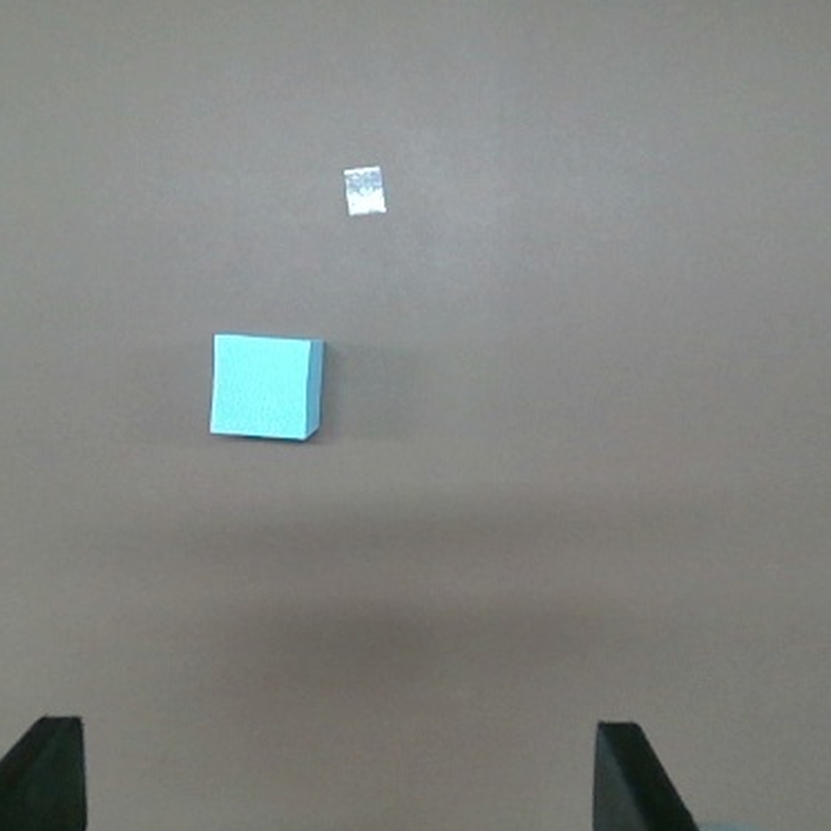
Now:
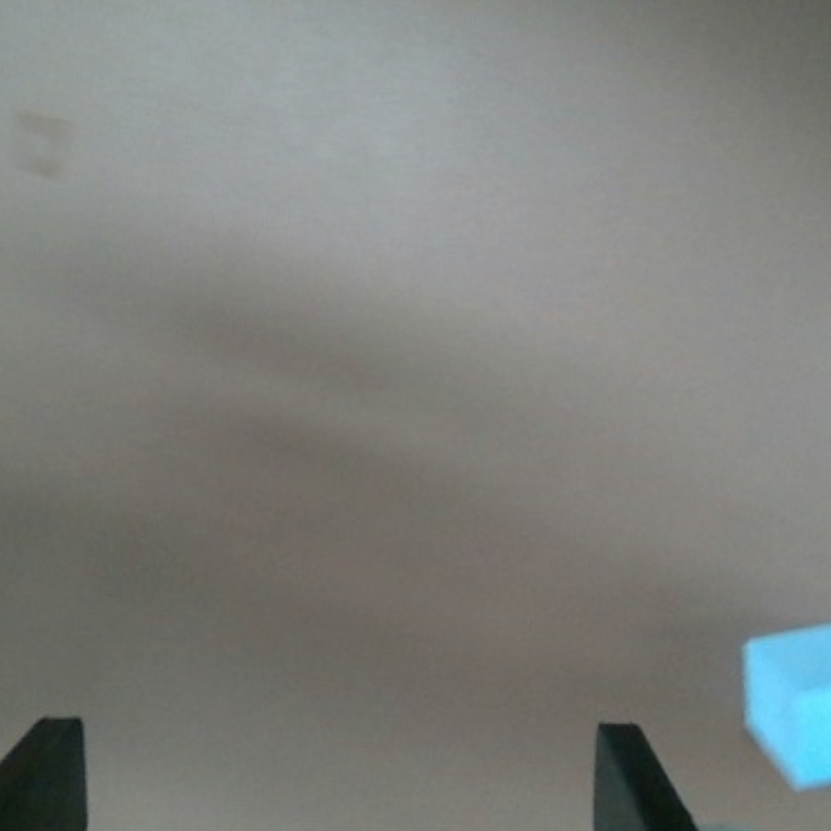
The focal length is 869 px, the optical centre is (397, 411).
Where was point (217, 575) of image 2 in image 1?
[595, 470]
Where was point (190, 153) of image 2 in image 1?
[472, 149]
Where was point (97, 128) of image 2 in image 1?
[402, 158]
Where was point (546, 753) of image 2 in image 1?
out of view
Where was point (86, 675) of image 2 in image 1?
[518, 592]
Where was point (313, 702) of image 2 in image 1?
[710, 558]
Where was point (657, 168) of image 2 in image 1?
[824, 19]
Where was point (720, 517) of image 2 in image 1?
out of view
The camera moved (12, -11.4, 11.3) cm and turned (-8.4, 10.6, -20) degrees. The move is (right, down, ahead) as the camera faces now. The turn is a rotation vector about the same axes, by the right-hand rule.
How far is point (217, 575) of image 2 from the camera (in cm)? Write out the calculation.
Same point in image 1: (595, 470)
Lens distortion: small
Without the rotation = (595, 470) rotated by (8.4, -10.6, 20) degrees = (424, 380)
Disparity in x = 424 - 217 = 207 px
Pixels from centre = 424 - 397 = 27 px
Depth = (focal length * move right - pixels from centre * move ahead) / disparity = (869 * 12 - 27 * 11.3) / 207 = (10428 - 305.1) / 207 = 10122.9 / 207 = 48.9 cm
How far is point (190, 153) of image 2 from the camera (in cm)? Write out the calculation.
Same point in image 1: (472, 149)
Lens distortion: small
Without the rotation = (472, 149) rotated by (8.4, -10.6, 20) degrees = (426, 24)
Disparity in x = 426 - 190 = 236 px
Pixels from centre = 426 - 397 = 29 px
Depth = (focal length * move right - pixels from centre * move ahead) / disparity = (869 * 12 - 29 * 11.3) / 236 = (10428 - 327.7) / 236 = 10100.3 / 236 = 42.8 cm
